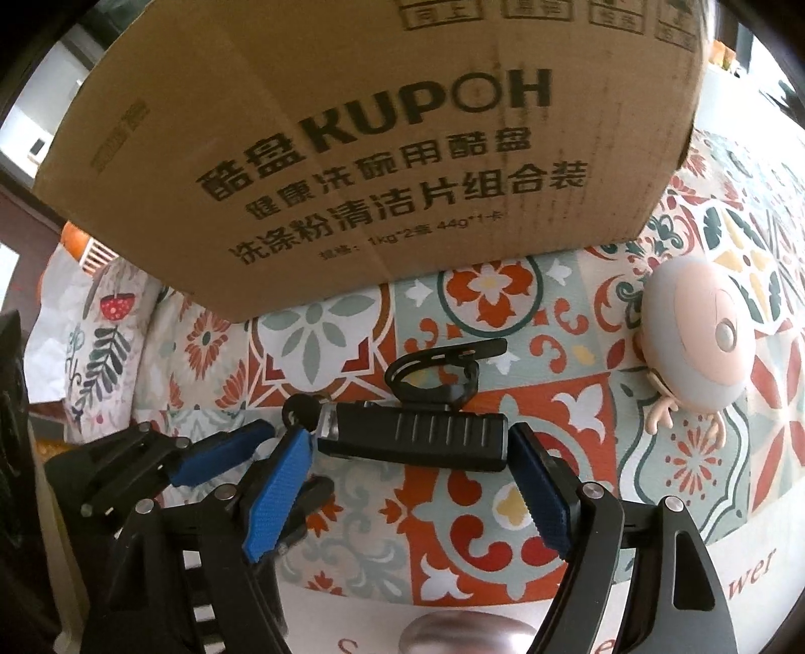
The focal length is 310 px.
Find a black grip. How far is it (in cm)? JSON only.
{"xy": [434, 439], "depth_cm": 10.4}
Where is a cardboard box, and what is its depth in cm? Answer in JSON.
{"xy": [269, 155], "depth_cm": 6.7}
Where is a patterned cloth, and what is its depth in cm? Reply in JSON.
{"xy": [406, 535], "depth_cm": 11.8}
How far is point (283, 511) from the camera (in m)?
0.081
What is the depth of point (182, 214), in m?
0.079
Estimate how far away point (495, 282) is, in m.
0.140
